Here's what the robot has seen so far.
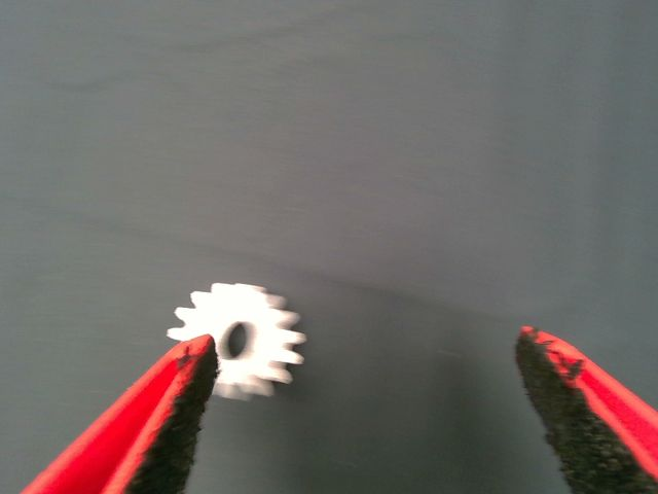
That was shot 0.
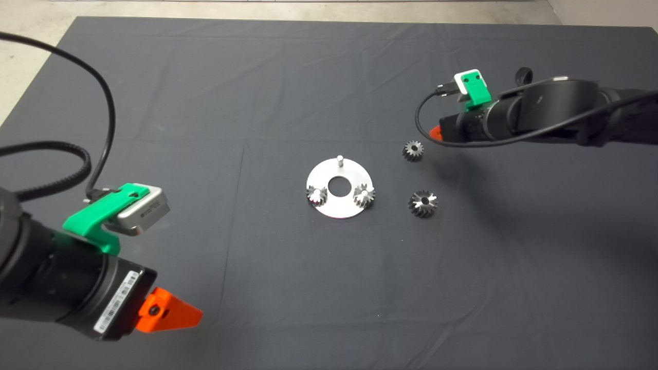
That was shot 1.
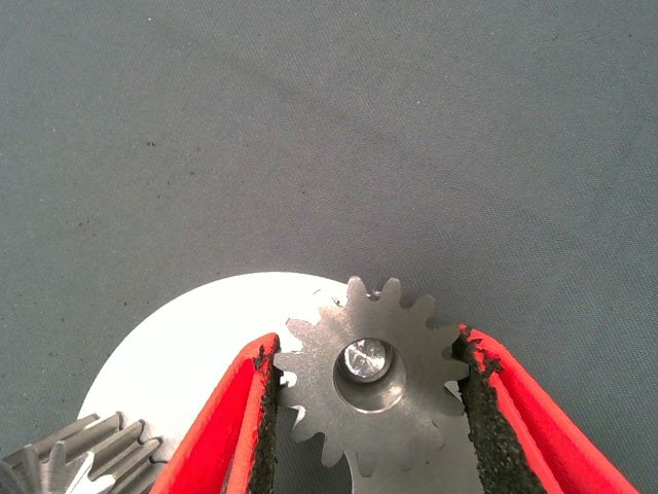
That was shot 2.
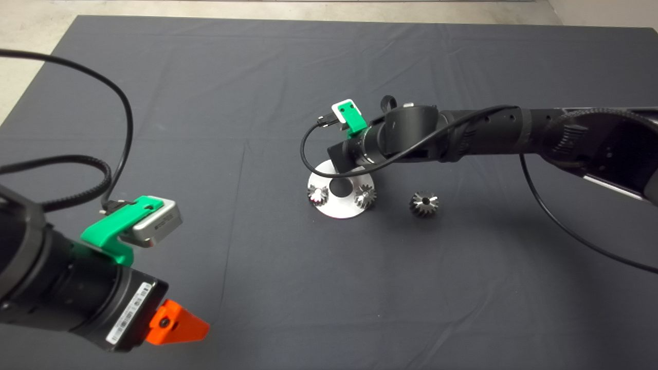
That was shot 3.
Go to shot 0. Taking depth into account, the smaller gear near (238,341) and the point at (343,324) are 46 millimeters apart.
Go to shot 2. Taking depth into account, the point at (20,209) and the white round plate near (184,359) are 85 millimeters apart.
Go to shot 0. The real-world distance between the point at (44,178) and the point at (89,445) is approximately 154 millimeters.
